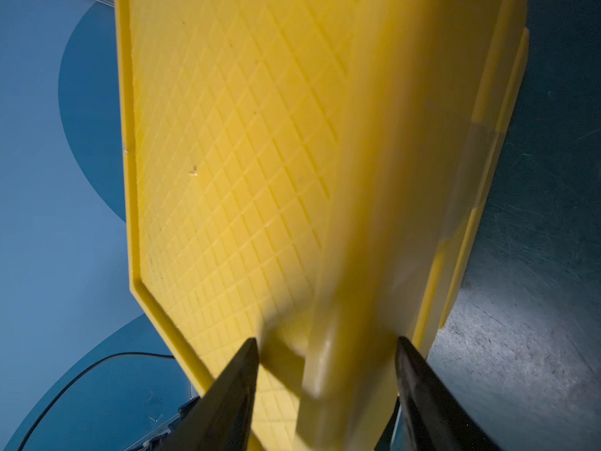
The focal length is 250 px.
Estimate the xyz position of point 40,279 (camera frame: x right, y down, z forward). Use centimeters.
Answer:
(-51.5, 9.9, 55.0)

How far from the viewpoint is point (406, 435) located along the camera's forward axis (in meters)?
0.088

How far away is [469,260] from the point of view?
0.761ft

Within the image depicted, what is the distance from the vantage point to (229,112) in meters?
0.087

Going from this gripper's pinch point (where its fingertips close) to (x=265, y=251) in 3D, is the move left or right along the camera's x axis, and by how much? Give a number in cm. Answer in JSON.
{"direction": "left", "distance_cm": 2.0}

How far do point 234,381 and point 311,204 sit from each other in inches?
2.17

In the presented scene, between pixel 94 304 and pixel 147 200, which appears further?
pixel 94 304

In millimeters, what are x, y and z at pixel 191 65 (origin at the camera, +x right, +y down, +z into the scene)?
(-42, -58, 100)

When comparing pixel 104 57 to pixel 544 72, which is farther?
pixel 104 57

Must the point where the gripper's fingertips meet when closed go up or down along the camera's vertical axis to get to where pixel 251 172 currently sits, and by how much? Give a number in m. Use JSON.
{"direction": "up", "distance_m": 0.064}

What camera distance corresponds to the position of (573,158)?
0.573ft

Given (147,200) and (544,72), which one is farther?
(544,72)

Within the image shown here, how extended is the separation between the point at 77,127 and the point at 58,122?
27 millimetres

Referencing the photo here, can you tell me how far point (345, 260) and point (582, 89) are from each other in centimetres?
24.2

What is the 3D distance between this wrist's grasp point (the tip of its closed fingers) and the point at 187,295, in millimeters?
79

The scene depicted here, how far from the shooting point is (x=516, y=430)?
227 millimetres

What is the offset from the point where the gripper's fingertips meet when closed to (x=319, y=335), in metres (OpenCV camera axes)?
(-0.003, -0.018, -0.023)

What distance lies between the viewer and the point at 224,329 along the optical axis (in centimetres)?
11.6

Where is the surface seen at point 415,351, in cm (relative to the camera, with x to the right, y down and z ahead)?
(4.0, 4.1, 8.6)

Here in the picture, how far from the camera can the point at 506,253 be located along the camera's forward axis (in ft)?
0.695

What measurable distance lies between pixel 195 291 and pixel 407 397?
101mm

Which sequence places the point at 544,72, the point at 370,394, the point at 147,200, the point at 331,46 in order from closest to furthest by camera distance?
the point at 331,46
the point at 370,394
the point at 147,200
the point at 544,72

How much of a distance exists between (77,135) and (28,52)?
0.454 feet

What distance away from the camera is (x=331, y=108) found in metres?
0.060

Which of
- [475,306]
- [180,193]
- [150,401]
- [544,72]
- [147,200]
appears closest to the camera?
[180,193]

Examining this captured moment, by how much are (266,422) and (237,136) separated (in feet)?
0.340

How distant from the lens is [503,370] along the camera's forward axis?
227 millimetres
